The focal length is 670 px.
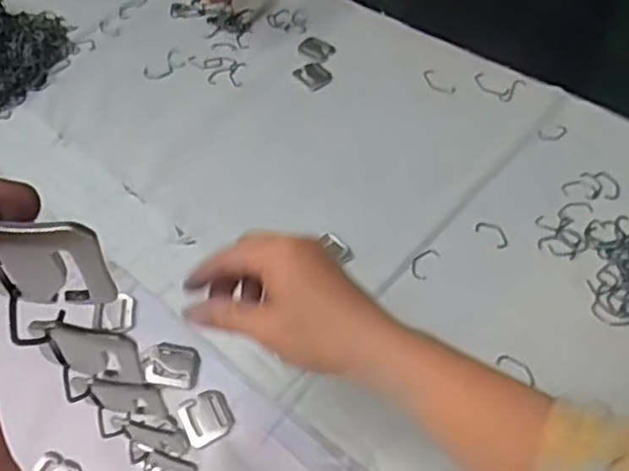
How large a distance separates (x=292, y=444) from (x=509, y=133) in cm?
37.9

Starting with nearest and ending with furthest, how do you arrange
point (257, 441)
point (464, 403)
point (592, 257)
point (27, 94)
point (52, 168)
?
1. point (464, 403)
2. point (257, 441)
3. point (592, 257)
4. point (52, 168)
5. point (27, 94)

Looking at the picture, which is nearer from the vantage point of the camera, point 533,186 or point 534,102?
point 533,186

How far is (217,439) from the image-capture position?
493mm

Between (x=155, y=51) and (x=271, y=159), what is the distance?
0.745 ft

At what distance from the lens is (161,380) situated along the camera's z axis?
0.52 m

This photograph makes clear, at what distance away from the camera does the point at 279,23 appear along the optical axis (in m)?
0.80

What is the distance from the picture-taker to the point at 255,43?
78.1 centimetres

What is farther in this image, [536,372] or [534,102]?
[534,102]

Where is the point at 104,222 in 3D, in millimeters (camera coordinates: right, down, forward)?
(-197, -12, 623)

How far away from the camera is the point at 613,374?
527 mm

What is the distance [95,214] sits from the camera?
628 millimetres

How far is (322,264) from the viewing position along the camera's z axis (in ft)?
1.21

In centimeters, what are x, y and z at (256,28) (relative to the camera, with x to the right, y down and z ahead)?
(-6.9, -24.8, 80.1)

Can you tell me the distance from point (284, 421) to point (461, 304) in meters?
0.18

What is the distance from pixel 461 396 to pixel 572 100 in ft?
1.54

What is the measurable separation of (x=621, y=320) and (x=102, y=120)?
533 millimetres

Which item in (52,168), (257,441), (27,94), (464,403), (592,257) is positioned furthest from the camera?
(27,94)

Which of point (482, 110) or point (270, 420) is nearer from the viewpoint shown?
point (270, 420)

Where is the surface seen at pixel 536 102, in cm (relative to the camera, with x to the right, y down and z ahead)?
(22.8, -13.7, 70.6)

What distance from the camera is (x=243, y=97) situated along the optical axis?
725 mm

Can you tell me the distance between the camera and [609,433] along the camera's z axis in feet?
1.02

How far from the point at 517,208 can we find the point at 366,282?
6.32 inches
